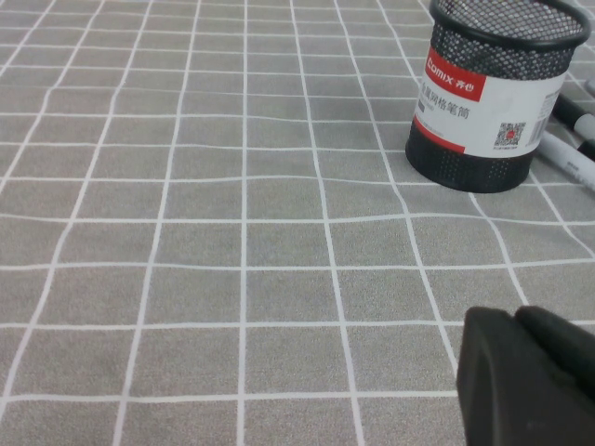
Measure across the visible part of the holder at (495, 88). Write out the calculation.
Real size ≈ 7.4 cm
Edge pixels: (422, 80), (555, 103)
Size in pixels = √((555 − 422)² + (103 − 80)²) = 135 px
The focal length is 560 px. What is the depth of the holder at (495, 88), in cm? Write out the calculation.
Depth = focal length × real size ÷ size in pixels = 560 × 7.4 ÷ 135 = 30.7 cm
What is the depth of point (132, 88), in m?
0.45
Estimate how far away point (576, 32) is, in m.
0.29
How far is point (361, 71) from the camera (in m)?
0.48
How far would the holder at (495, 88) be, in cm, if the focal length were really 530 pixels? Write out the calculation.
Depth = focal length × real size ÷ size in pixels = 530 × 7.4 ÷ 135 = 29.1 cm
